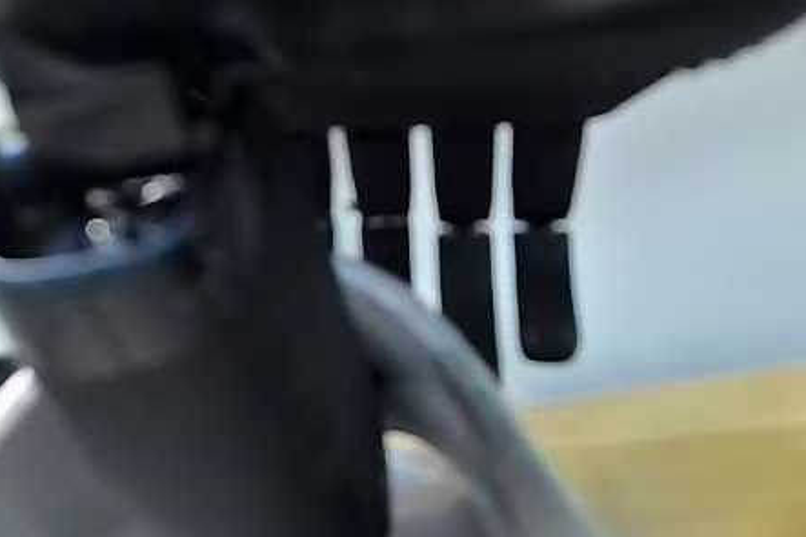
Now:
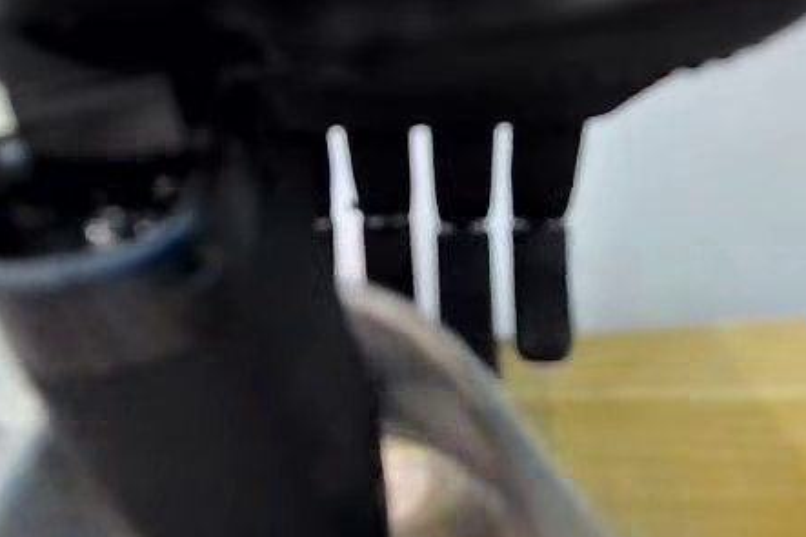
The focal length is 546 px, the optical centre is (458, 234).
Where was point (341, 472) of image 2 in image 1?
on the gripper
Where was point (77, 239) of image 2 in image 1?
on the gripper
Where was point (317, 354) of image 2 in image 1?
on the gripper
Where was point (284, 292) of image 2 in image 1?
on the gripper
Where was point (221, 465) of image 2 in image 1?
on the gripper
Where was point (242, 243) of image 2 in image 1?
on the gripper
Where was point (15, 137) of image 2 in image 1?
on the gripper
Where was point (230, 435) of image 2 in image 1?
on the gripper
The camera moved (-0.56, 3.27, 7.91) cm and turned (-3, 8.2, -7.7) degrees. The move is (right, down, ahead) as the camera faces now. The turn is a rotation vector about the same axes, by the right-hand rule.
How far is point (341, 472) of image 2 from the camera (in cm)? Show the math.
Same point in image 1: it moves with the camera, so can't triangulate
Depth by eye ≈ 7.9 cm
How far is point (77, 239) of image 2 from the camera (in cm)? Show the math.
Same point in image 1: it moves with the camera, so can't triangulate
Depth by eye ≈ 6.0 cm
